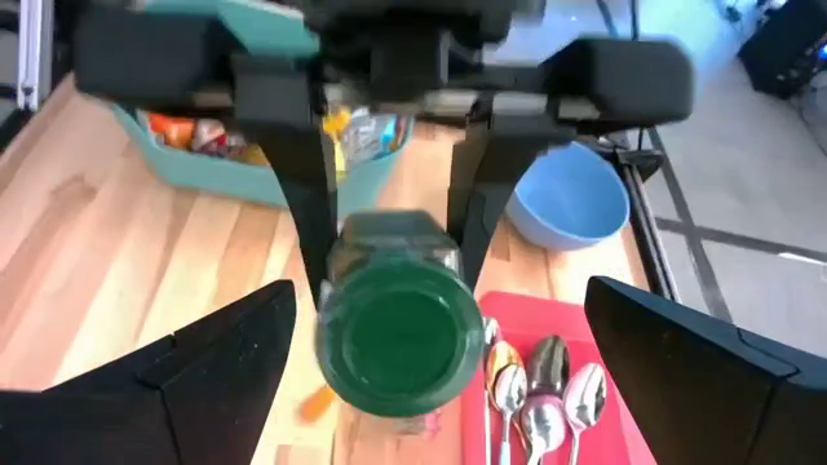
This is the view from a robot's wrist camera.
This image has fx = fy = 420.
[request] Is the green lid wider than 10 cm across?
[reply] No.
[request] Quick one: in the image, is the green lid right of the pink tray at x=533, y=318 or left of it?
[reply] Left.
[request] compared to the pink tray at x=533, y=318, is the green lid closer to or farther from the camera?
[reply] Closer.
